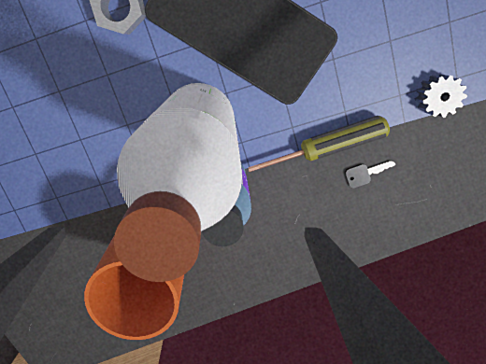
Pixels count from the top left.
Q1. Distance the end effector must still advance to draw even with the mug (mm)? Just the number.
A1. 141

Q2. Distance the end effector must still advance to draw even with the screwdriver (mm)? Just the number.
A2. 188

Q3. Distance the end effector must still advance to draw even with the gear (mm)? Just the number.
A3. 205

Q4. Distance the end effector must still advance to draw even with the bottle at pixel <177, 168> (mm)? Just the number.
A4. 34

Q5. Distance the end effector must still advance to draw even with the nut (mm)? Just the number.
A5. 202

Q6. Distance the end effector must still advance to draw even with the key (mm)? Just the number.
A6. 204

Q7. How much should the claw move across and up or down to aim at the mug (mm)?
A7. 62 to the left; 155 down

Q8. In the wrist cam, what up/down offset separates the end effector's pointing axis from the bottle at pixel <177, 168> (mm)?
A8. 9 up

